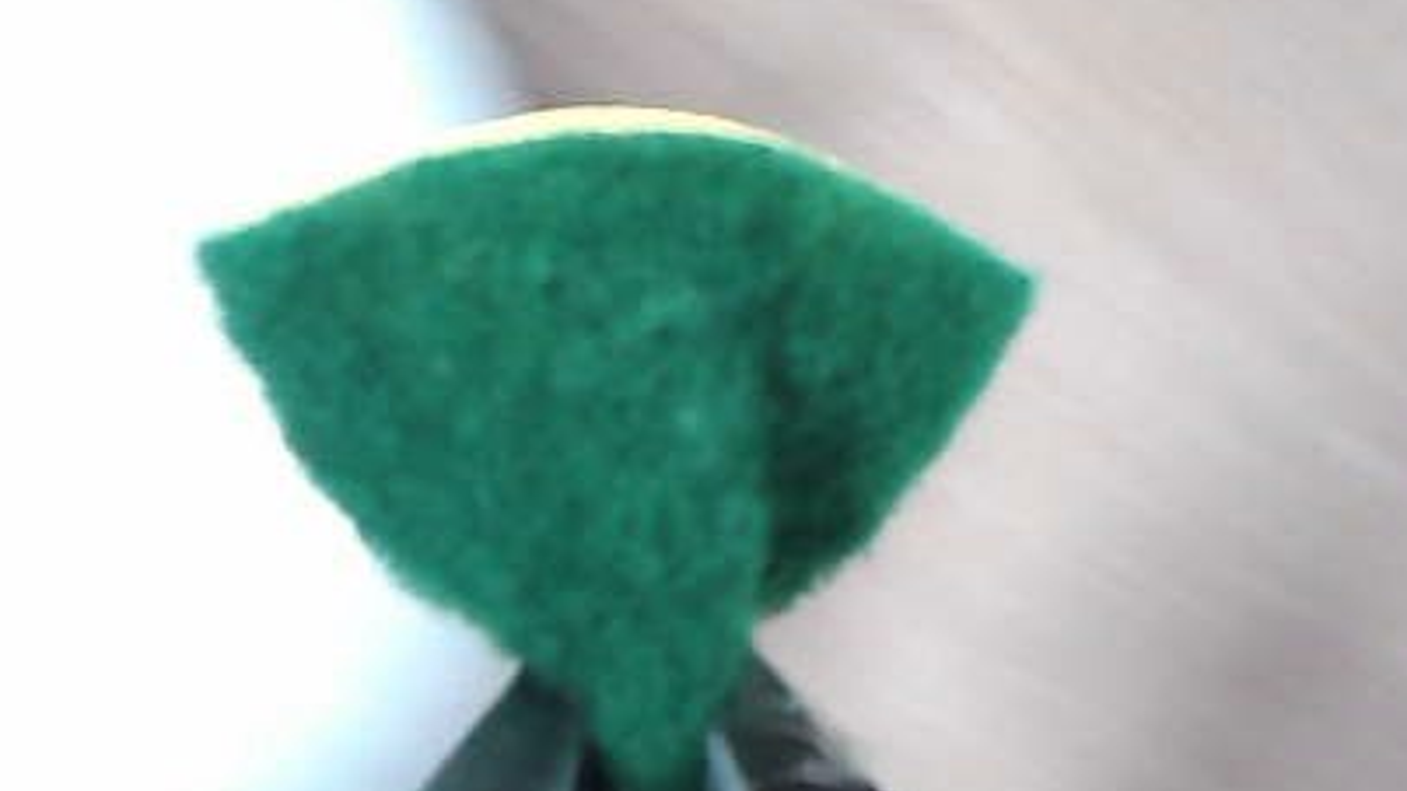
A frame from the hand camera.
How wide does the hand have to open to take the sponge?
5.1 cm
